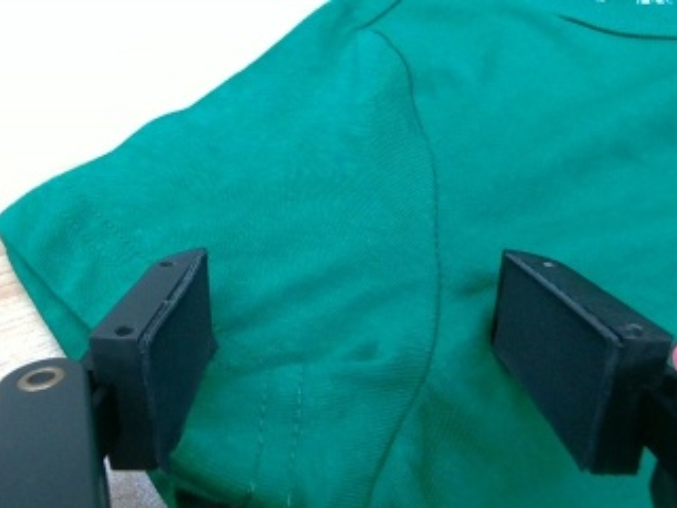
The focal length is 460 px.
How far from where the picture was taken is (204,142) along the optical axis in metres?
0.12

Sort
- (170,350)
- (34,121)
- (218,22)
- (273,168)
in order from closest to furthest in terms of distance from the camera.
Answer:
(170,350) < (273,168) < (34,121) < (218,22)

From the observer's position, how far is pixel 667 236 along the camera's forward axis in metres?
0.11

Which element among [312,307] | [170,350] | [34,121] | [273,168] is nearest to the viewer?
[170,350]

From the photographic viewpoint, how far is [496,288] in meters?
0.10

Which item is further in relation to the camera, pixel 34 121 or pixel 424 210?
pixel 34 121

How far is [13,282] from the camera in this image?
0.11m

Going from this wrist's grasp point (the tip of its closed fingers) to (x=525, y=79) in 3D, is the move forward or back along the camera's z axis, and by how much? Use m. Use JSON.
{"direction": "forward", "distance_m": 0.033}

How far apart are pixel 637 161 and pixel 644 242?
2.9cm

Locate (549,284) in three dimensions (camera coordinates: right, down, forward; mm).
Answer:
(35, 5, 78)

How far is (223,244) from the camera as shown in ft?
0.34

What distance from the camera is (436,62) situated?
15.0 cm

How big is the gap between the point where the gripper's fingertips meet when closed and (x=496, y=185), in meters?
0.04

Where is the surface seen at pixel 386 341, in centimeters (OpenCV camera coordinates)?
(0.9, 1.8, 9.3)

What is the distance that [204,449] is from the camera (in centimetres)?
8.2

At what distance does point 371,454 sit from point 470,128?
0.09 meters

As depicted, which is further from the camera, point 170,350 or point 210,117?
point 210,117

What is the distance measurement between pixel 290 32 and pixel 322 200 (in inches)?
3.20

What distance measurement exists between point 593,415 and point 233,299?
67mm

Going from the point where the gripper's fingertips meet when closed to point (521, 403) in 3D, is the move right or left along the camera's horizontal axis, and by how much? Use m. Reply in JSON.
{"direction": "right", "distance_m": 0.031}

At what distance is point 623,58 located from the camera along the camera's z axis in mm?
154

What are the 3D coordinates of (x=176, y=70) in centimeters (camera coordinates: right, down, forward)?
(-5.5, -6.2, 15.3)

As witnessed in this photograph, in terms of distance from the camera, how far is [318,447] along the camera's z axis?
0.08 metres

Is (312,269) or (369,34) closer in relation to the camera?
(312,269)

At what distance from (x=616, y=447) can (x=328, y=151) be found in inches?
3.50

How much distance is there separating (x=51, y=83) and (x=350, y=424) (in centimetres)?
14.7

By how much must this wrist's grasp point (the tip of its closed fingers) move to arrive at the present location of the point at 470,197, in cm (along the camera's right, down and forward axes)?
(2.9, -2.1, 0.0)
